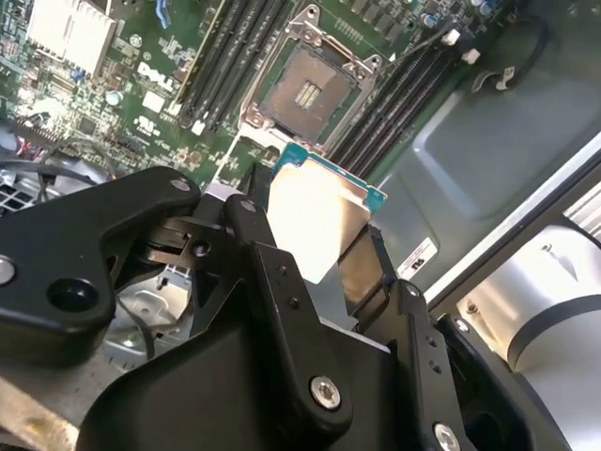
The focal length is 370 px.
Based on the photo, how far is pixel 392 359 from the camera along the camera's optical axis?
0.091 meters

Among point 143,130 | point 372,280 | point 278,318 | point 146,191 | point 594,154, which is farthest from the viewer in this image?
point 143,130

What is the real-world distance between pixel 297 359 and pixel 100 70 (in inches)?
11.09

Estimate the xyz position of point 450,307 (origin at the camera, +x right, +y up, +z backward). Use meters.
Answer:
(0.080, -0.044, -0.196)

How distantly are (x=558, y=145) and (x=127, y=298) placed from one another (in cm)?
28.6

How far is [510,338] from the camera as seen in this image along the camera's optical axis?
1.095 feet

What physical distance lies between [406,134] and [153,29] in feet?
0.659

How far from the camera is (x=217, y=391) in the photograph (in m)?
0.062

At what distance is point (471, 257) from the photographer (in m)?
0.180

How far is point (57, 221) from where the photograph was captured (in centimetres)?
7.0

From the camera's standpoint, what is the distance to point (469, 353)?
104 millimetres

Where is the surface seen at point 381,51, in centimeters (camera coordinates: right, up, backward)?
(5.9, 12.4, -26.4)

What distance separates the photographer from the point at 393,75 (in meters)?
0.273

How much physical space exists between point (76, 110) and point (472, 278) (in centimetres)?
29.7

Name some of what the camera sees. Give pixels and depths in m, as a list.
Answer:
- board (141, 85): 0.272 m
- cpu (319, 202): 0.141 m

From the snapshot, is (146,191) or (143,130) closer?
(146,191)

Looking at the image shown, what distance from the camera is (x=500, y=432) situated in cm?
8.9

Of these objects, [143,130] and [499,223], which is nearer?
[499,223]
